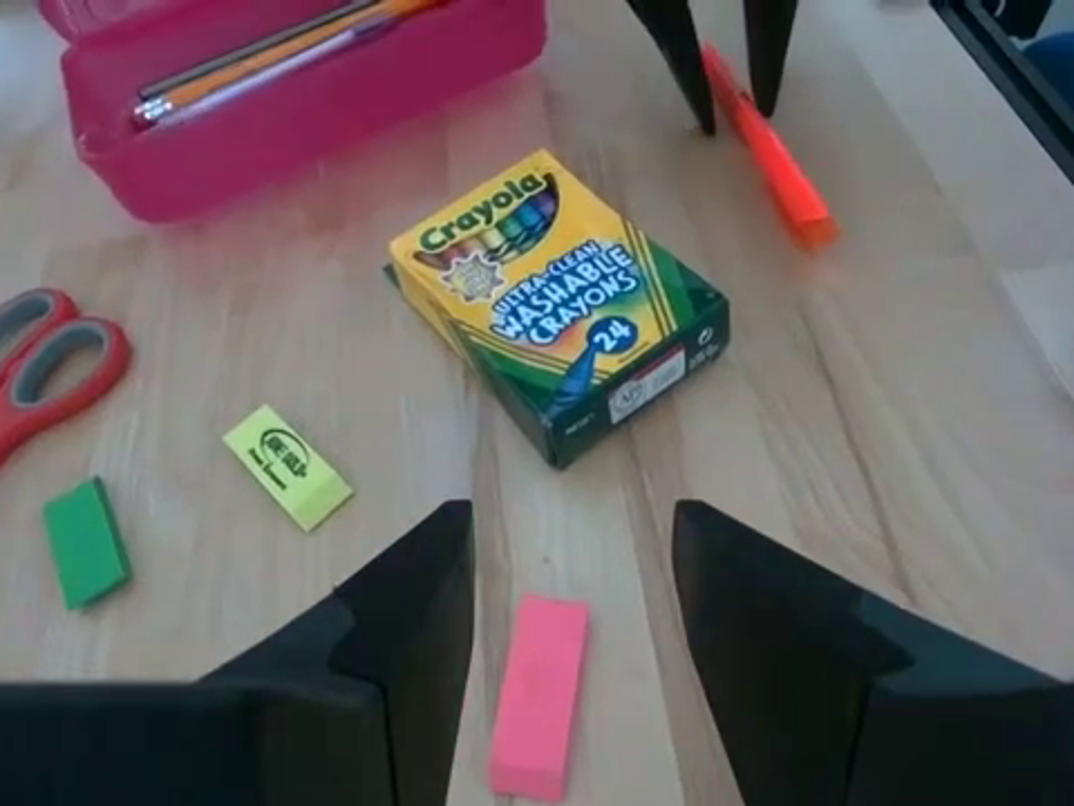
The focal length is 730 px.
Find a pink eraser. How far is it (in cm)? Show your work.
Location: (533, 713)
Opposite edges: (503, 693), (574, 703)
Apparent size = √((574 - 503)² + (703 - 693)²) = 72 px
Actual size ≈ 1.9 cm
Distance from the camera = focal length × actual size / apparent size = 730 × 1.9 / 72 = 19.3 cm
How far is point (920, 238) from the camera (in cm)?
26.0
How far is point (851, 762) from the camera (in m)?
0.061
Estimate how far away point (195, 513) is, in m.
0.242
